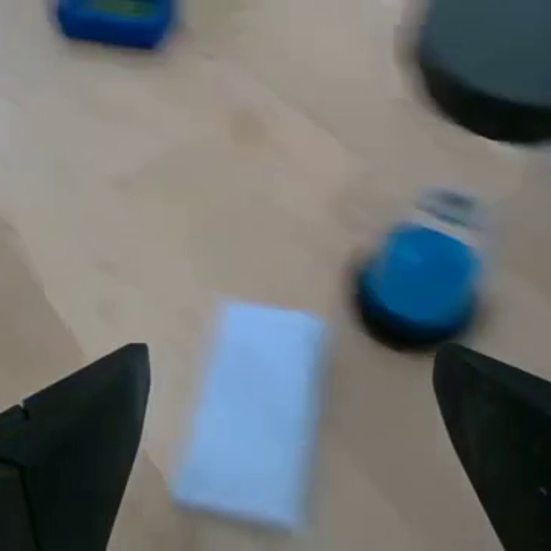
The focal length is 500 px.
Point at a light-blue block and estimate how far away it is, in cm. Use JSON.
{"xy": [242, 479], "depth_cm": 13.1}
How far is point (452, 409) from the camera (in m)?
0.096
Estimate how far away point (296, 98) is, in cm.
24.2
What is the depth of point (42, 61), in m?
0.269
